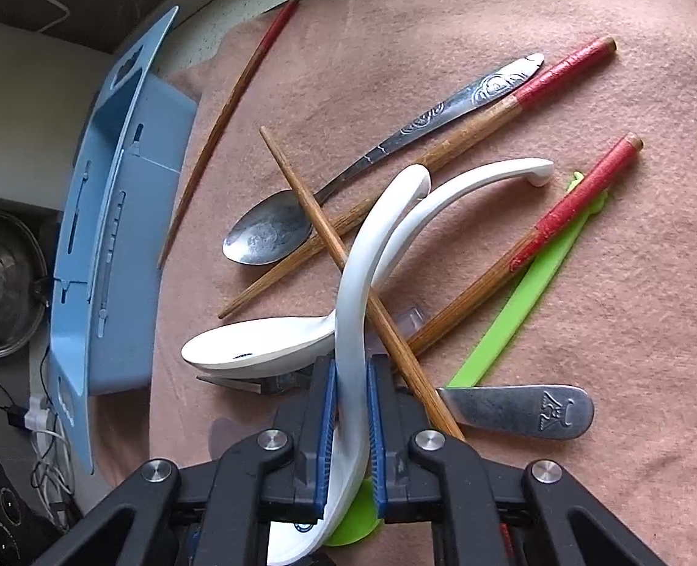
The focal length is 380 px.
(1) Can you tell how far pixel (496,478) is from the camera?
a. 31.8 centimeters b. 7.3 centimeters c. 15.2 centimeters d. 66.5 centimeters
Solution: b
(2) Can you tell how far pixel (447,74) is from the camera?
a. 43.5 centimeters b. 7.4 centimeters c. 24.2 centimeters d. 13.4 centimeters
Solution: d
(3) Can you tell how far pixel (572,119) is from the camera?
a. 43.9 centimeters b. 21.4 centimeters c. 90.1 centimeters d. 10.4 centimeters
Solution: d
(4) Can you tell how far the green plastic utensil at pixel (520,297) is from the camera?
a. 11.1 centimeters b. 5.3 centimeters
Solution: a
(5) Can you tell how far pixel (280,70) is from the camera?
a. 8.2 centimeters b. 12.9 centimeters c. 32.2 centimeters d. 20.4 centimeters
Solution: d
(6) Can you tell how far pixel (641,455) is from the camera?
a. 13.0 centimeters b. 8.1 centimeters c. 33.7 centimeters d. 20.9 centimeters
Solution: b
